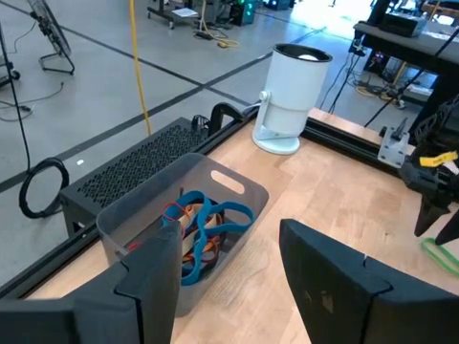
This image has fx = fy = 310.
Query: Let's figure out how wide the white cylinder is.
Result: roughly 9.6 centimeters
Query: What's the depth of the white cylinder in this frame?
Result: roughly 51.9 centimeters
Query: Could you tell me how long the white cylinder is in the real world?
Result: roughly 16.5 centimeters
